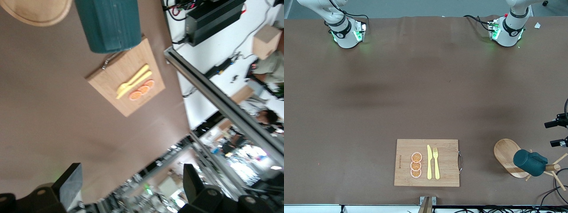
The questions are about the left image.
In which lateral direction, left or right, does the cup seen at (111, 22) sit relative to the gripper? left
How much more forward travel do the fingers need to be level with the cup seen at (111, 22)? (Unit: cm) 3.8 centimeters
